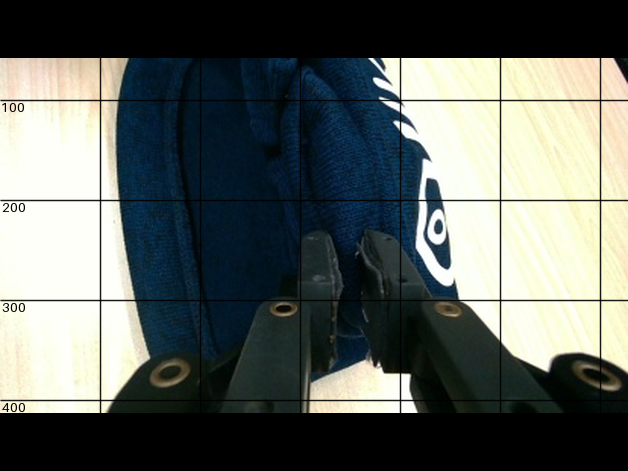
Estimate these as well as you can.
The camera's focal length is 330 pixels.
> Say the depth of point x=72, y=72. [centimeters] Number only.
19.2
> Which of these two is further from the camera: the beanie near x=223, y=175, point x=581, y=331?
point x=581, y=331
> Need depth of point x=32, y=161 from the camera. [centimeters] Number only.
17.2
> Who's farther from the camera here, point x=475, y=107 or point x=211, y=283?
point x=475, y=107
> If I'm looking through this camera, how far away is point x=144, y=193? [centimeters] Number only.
18.0
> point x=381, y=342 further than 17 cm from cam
no
